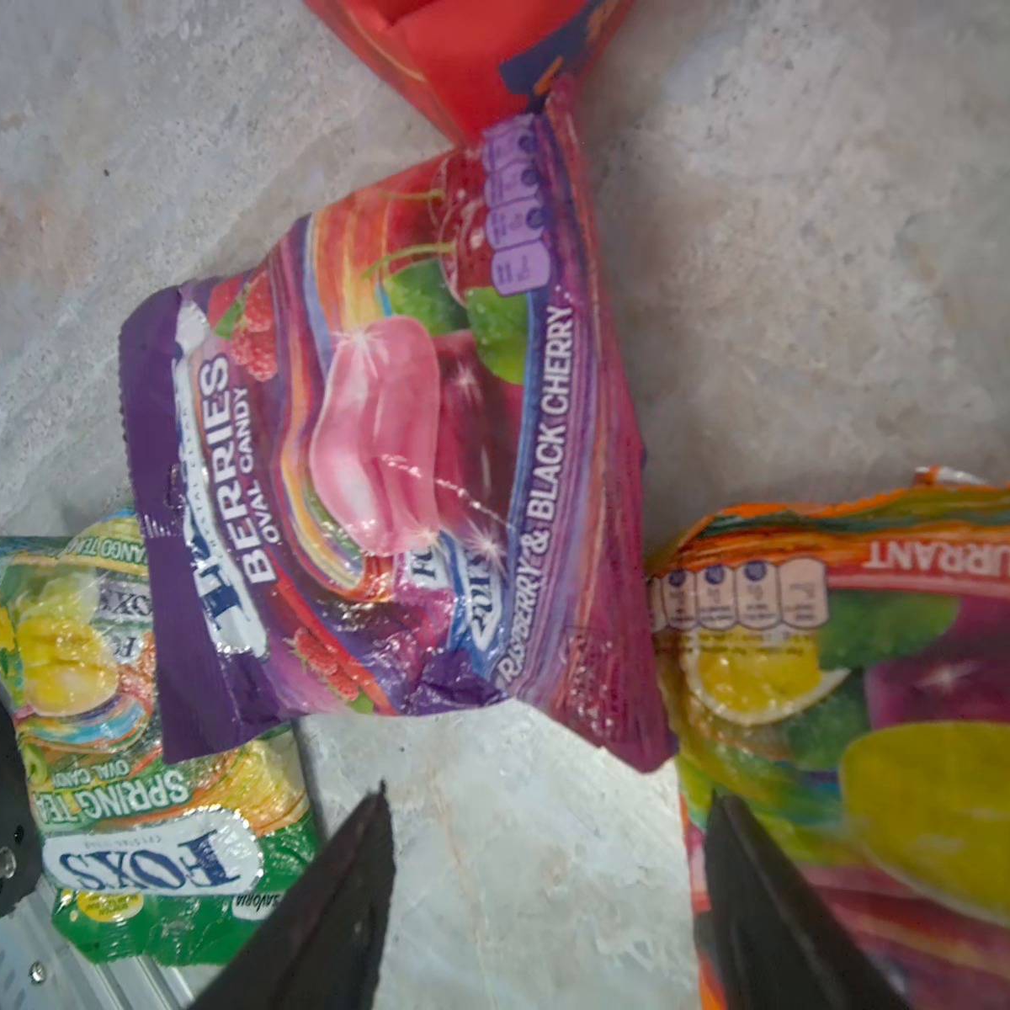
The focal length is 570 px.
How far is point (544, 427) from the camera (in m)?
0.109
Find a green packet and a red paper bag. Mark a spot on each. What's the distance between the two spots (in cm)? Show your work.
Green packet: at (181, 847), depth ≈ 19.0 cm
Red paper bag: at (472, 57), depth ≈ 10.8 cm
Offset across the image ≈ 21.7 cm
Depth offset = 19.0 - 10.8 = 8.2 cm
Distance = √(offset across the image² + depth offset²) = √(21.7² + 8.2²) = 23.2 cm
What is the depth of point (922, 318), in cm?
11.7
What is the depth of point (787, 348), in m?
0.127
